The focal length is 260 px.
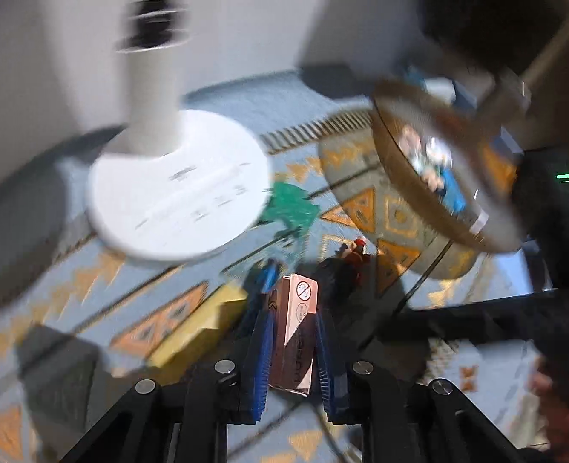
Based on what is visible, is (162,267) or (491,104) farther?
(491,104)

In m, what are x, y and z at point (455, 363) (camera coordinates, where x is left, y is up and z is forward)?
(-0.176, -0.133, 0.201)

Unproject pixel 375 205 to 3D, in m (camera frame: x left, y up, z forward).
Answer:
(-0.096, 0.028, 0.264)

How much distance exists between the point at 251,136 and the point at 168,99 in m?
0.094

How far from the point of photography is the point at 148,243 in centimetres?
16.5

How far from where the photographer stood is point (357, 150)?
0.300 m

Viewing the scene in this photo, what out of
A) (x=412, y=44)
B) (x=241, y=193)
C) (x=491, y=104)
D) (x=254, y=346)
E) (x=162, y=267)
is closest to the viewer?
(x=254, y=346)

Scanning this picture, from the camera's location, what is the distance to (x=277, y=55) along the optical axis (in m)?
0.275

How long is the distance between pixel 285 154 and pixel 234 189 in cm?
8.4

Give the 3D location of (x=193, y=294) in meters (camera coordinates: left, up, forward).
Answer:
(0.064, -0.044, 0.174)

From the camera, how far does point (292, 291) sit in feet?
0.395

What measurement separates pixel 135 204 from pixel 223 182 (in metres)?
0.072

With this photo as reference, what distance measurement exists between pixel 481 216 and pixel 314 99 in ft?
0.876

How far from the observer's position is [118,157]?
188 millimetres

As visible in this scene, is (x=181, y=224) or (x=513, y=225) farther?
(x=513, y=225)

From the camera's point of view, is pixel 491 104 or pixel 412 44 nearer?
pixel 491 104

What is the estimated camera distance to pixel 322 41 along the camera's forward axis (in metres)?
0.286

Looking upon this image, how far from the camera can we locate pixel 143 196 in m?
0.179

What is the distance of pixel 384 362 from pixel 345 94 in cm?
36.5

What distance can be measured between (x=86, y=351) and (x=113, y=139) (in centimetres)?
18.0

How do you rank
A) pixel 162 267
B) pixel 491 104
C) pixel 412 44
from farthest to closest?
pixel 412 44 > pixel 491 104 > pixel 162 267

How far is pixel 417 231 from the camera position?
0.872 feet

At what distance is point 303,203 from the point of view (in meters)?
0.218
